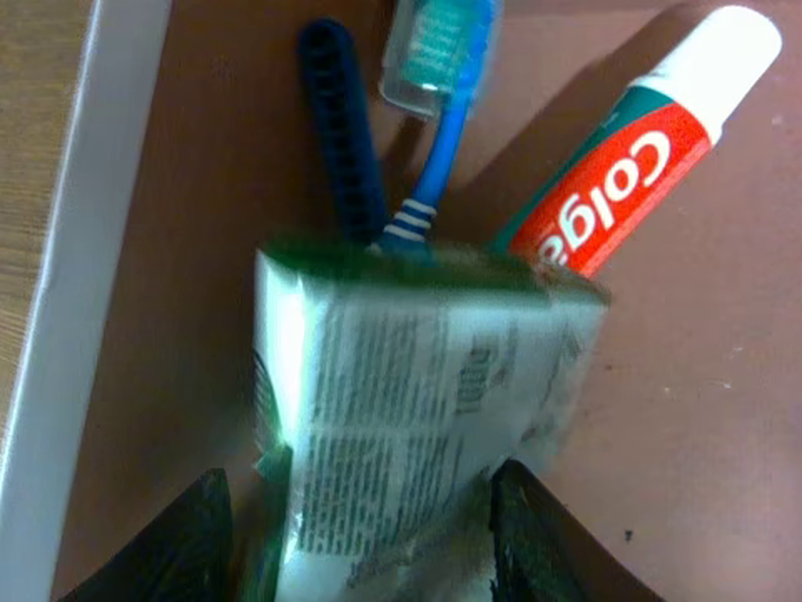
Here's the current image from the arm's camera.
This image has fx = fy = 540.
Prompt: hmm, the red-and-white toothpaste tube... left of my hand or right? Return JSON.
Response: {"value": "right"}

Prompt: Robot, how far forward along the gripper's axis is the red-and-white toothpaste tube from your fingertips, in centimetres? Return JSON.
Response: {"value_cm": 4.0}

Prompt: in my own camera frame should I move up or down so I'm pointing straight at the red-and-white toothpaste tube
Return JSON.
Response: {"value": "up"}

